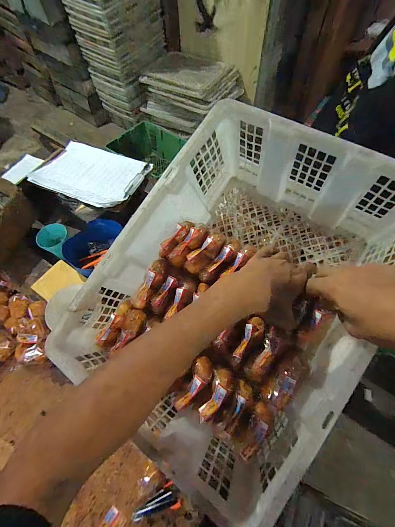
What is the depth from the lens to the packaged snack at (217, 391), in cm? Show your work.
Edges: (227, 369), (205, 421)
Actual span across the view ≈ 8.1 cm
Span in pixels = √((227 − 205)² + (421 − 369)²) = 56 px
Focal length ≈ 250 px
Depth = focal length × actual span / span in pixels = 250 × 8.1 / 56 = 36.2 cm
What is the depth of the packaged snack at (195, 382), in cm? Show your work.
Edges: (207, 357), (177, 411)
Actual span across the view ≈ 9.1 cm
Span in pixels = √((207 − 177)² + (411 − 357)²) = 62 px
Depth = focal length × actual span / span in pixels = 250 × 9.1 / 62 = 36.7 cm
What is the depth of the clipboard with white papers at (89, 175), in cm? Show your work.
Edges: (27, 179), (151, 165)
Actual span across the view ≈ 40.3 cm
Span in pixels = √((151 − 27)² + (179 − 165)²) = 125 px
Depth = focal length × actual span / span in pixels = 250 × 40.3 / 125 = 80.6 cm
